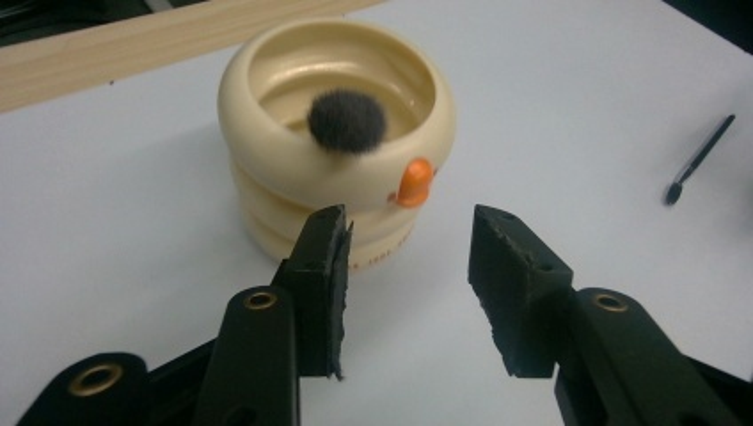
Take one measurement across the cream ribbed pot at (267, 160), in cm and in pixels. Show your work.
Physical span: about 9.0 cm
Opposite edges: (223, 131), (448, 152)
Span in the image = sqrt((448 - 223)^2 + (152 - 131)^2) = 226 px
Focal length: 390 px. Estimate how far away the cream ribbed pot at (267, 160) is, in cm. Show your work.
Distance from the camera = focal length * physical span / span in the image = 390 * 9.0 / 226 = 15.5 cm
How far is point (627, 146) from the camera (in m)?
0.324
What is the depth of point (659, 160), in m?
0.321
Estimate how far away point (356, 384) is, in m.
0.192
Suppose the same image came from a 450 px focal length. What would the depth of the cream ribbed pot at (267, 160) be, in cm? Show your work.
Distance from the camera = focal length * physical span / span in the image = 450 * 9.0 / 226 = 17.9 cm
